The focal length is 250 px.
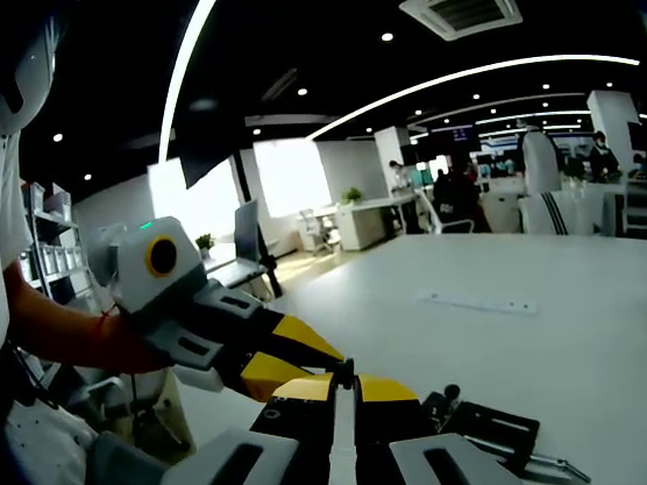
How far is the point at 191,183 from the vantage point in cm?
103.4

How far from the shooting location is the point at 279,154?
5.06m

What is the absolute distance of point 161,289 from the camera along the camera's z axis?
0.14m

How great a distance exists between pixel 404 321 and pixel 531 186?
2.27 m

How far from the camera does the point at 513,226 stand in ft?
7.00

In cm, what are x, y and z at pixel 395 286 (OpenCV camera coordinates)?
(20.6, 12.7, 68.6)

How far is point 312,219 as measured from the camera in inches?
190.52

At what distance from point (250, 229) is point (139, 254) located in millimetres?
814

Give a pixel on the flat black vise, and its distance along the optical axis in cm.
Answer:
(490, 427), 16.5 cm

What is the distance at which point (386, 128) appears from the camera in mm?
5715

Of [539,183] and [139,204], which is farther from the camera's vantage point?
[139,204]

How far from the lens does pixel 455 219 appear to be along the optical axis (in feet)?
6.77

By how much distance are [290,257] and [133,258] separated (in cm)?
496.1

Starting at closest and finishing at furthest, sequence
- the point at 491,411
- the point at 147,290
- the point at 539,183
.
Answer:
the point at 147,290 → the point at 491,411 → the point at 539,183

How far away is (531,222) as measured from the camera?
0.77 metres

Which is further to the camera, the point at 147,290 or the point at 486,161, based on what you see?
the point at 486,161

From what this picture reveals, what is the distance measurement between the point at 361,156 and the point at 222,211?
389.5 cm

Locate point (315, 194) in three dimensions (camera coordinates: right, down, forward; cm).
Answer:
(-17.6, -108.3, 556.1)
